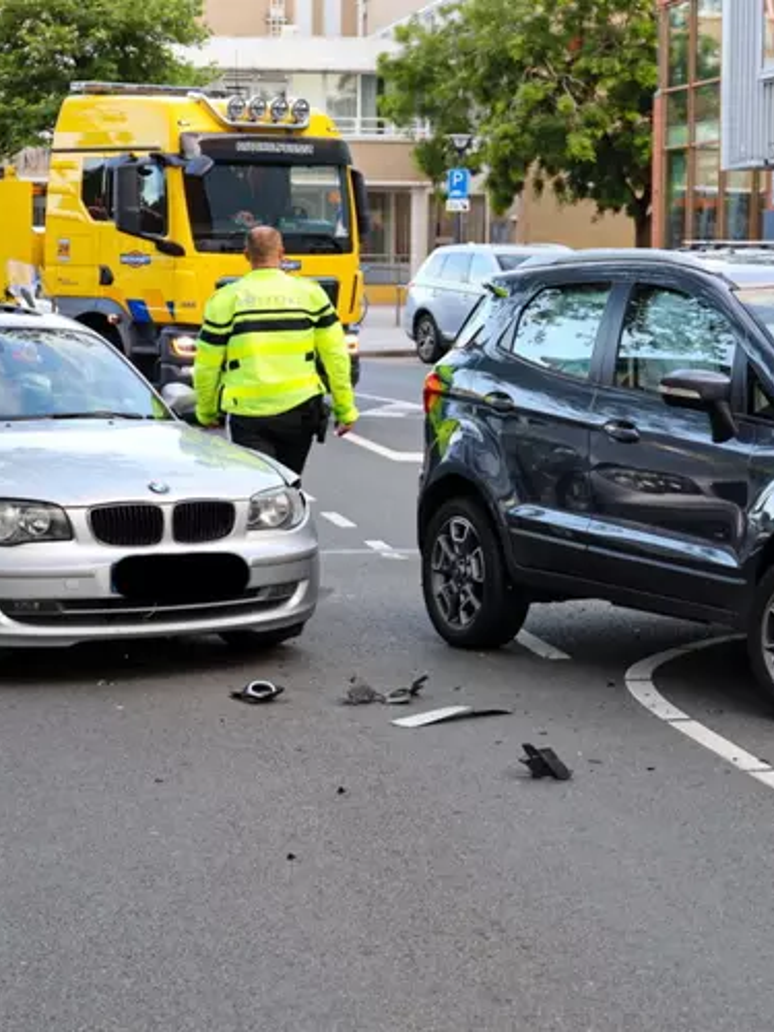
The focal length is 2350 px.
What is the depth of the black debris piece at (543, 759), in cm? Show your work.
Edges: (522, 743), (570, 778)
True span ≈ 19.6 cm
Span in pixels = √((570 − 522)² + (778 − 743)²) = 59 px
Depth = focal length × true span / span in pixels = 2350 × 19.6 / 59 = 780.7 cm
